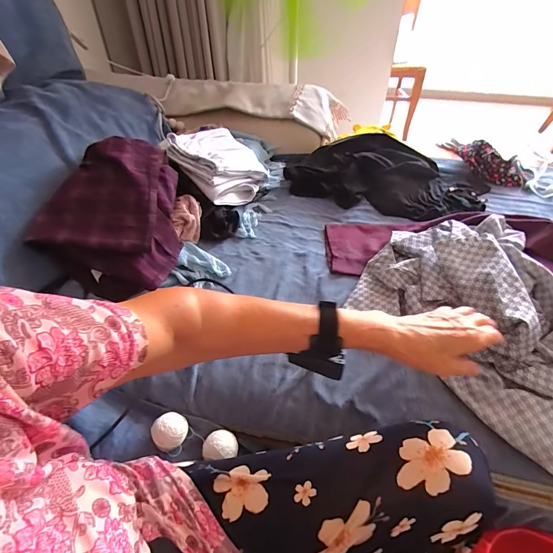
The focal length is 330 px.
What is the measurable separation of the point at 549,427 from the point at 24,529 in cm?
52.2

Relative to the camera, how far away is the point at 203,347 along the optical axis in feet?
1.140

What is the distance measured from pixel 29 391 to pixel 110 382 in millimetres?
65

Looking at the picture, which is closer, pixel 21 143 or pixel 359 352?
pixel 359 352

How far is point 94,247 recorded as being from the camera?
1.786 feet

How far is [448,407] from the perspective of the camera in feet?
1.439

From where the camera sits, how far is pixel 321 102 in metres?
1.006

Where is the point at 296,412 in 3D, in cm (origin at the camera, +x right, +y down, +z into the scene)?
(2.8, 19.1, 46.2)

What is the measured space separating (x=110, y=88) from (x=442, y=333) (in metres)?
0.950

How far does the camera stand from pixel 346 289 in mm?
597

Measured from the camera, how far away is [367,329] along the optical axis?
13.70 inches

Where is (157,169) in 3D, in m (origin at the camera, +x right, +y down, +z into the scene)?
(-0.220, -0.197, 0.608)

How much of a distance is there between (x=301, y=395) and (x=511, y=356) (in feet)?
0.936

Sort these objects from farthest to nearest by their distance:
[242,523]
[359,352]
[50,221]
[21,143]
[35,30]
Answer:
1. [35,30]
2. [21,143]
3. [50,221]
4. [359,352]
5. [242,523]

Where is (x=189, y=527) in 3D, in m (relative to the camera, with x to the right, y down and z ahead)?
(-0.086, 0.249, 0.327)

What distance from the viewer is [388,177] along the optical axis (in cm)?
81.3

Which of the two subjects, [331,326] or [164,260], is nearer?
[331,326]

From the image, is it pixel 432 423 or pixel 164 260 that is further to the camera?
pixel 164 260

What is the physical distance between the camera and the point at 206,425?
1.546 ft

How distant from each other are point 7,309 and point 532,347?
555 millimetres

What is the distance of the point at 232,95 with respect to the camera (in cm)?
100.4

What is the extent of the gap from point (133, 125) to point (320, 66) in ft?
2.944

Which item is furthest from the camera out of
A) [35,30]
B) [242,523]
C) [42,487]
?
[35,30]
